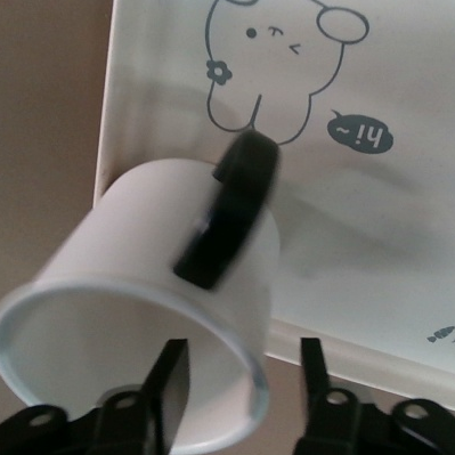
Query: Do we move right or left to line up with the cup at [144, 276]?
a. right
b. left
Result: b. left
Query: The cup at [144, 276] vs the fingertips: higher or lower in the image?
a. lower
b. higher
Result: b. higher
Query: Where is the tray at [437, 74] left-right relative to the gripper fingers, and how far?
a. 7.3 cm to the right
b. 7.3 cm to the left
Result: a. 7.3 cm to the right
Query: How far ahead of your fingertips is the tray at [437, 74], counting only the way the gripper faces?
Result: 1.3 cm
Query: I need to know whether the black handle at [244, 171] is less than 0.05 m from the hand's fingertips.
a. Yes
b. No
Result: b. No
